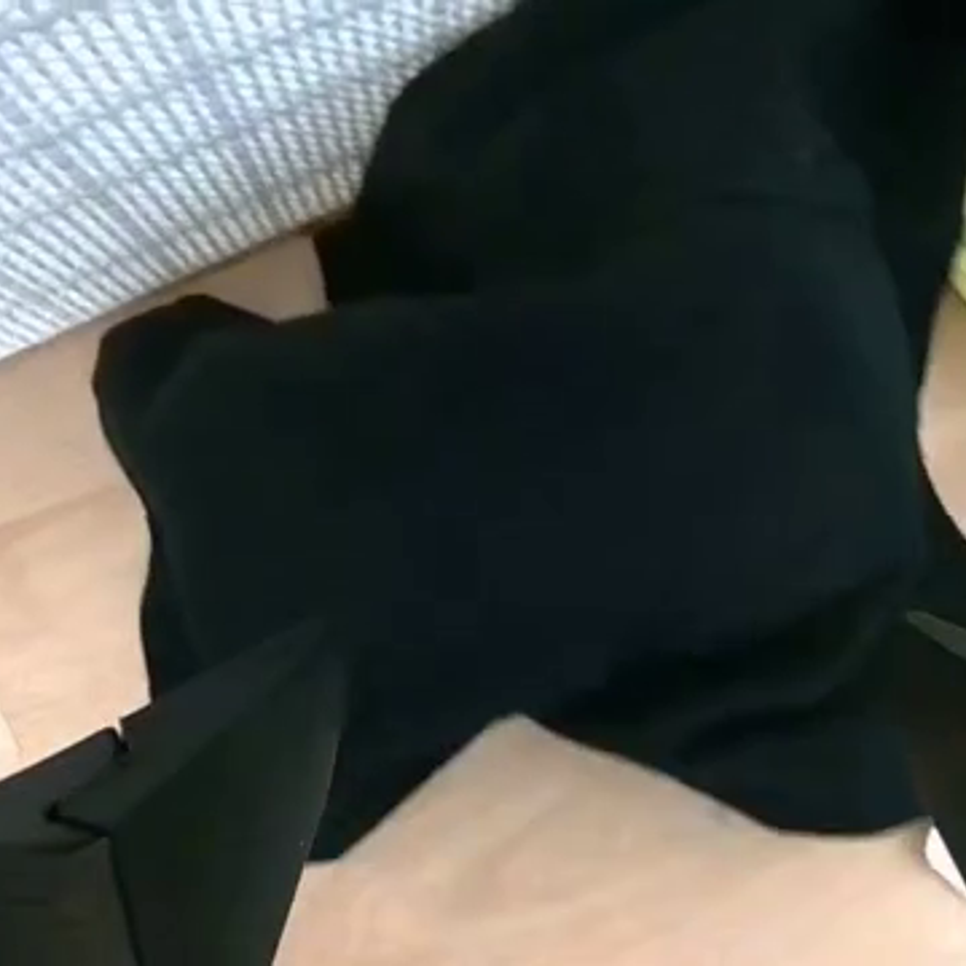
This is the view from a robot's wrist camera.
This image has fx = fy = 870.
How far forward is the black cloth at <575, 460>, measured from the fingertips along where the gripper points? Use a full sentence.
Counting only the direction the gripper points, the black cloth at <575, 460> is ahead of the jaw tips by 4.9 cm.
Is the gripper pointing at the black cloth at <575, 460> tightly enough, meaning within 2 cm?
yep
